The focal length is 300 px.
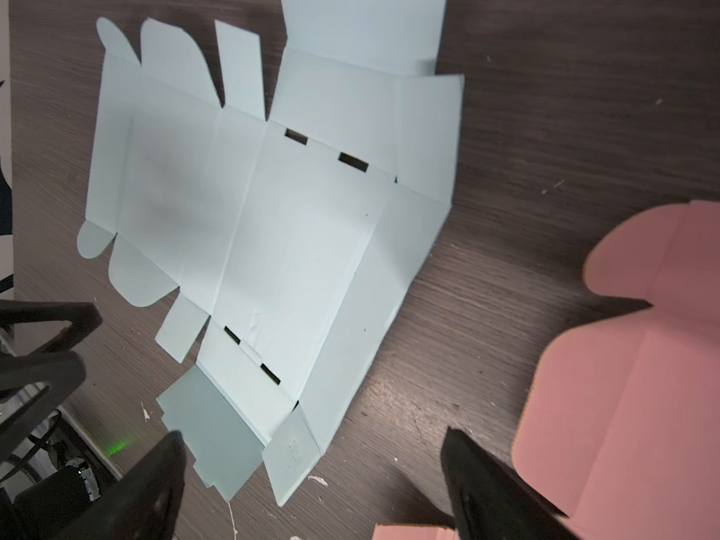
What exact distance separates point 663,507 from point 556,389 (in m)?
0.061

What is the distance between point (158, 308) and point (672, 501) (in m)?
0.344

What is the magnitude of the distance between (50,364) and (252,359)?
11.6 centimetres

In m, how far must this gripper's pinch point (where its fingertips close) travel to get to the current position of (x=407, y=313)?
0.100

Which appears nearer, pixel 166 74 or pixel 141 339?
pixel 166 74

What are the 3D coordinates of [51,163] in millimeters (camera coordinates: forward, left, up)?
(299, 353, 115)

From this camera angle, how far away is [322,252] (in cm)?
19.2

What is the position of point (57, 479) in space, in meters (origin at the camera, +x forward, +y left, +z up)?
(0.296, 0.347, -0.227)

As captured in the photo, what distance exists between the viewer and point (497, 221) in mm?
160

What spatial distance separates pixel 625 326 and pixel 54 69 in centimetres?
50.4

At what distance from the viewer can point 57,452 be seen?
1.120 feet

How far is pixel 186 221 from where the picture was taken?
9.18 inches

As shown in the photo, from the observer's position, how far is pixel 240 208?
21.2cm

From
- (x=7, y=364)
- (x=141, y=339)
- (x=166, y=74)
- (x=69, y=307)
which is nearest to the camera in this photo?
(x=7, y=364)

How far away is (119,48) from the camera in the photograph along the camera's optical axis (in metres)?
0.234

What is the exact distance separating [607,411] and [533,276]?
6.3cm

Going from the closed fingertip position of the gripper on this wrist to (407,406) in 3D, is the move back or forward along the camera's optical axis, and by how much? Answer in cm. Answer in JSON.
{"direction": "forward", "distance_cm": 9.3}

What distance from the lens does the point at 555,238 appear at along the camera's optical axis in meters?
0.153

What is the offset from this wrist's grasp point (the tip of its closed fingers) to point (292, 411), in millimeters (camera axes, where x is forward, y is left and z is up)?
(106, 31, -39)

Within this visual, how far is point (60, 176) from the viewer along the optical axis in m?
0.295

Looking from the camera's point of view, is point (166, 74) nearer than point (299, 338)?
No

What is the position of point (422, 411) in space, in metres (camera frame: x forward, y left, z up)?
(0.183, -0.035, -0.078)

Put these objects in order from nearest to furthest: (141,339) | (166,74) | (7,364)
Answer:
1. (7,364)
2. (166,74)
3. (141,339)

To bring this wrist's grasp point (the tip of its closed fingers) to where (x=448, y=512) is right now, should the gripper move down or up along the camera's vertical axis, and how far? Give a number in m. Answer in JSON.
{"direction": "down", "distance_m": 0.081}

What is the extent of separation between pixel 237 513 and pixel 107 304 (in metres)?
0.236

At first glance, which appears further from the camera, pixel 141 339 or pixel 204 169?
pixel 141 339

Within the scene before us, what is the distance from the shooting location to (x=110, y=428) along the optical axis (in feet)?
1.030
